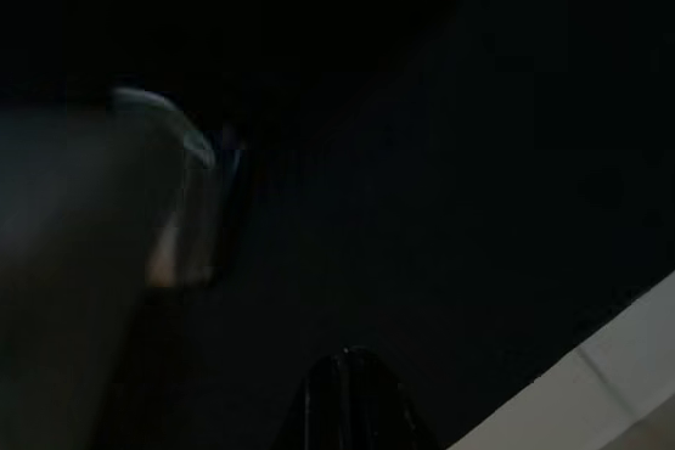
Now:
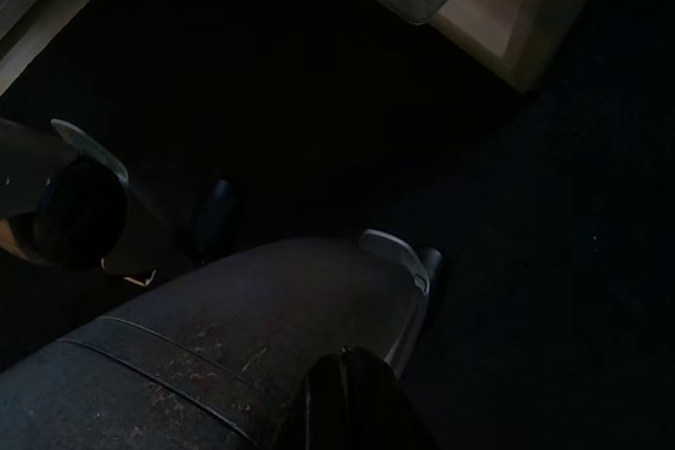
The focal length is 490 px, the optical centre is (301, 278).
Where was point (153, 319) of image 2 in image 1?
moved
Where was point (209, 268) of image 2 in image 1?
moved
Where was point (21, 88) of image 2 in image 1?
out of view
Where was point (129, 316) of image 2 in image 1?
moved
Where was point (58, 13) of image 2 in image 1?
out of view
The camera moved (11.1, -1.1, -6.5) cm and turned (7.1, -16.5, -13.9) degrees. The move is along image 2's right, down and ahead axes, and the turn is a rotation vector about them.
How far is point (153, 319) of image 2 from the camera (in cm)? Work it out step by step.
In image 1: it moved, so can't triangulate
Depth ≈ 12.3 cm
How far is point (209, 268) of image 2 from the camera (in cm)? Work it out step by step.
In image 1: it moved, so can't triangulate
Depth ≈ 16.0 cm
